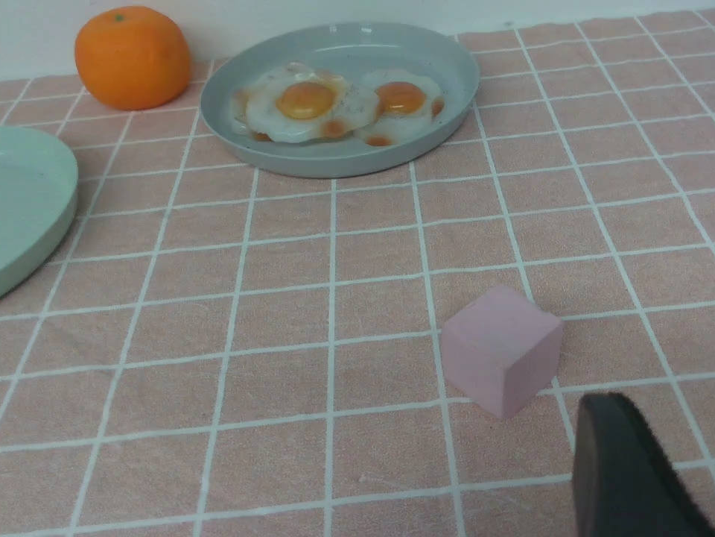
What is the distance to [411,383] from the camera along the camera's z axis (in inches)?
11.41

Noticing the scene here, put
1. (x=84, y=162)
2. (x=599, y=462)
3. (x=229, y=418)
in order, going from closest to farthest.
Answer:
(x=599, y=462), (x=229, y=418), (x=84, y=162)

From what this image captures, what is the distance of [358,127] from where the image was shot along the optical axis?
43.3 cm

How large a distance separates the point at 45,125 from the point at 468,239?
33.1 cm

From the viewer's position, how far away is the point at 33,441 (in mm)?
295

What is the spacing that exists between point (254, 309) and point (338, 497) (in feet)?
0.373

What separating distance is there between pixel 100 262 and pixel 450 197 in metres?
0.196

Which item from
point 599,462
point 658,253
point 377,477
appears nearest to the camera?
point 599,462

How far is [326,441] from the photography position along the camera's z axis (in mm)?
274

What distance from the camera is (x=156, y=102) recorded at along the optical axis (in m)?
0.499

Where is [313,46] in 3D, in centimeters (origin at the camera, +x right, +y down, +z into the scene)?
(-3.3, -17.1, 52.9)

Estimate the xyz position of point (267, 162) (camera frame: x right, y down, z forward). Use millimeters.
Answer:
(-54, -64, 414)

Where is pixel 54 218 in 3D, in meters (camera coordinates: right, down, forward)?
(-0.163, -0.027, 0.382)

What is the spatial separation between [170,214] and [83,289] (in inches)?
2.66

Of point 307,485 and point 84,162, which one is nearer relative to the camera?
point 307,485

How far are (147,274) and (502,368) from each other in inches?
8.21

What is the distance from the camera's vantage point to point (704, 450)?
0.247 metres

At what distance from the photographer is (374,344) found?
0.309 metres

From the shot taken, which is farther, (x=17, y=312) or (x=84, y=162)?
(x=84, y=162)

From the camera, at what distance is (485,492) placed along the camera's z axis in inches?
9.75

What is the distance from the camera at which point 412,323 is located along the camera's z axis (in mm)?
316

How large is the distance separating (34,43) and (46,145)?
0.154 metres

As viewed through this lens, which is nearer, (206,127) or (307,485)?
(307,485)
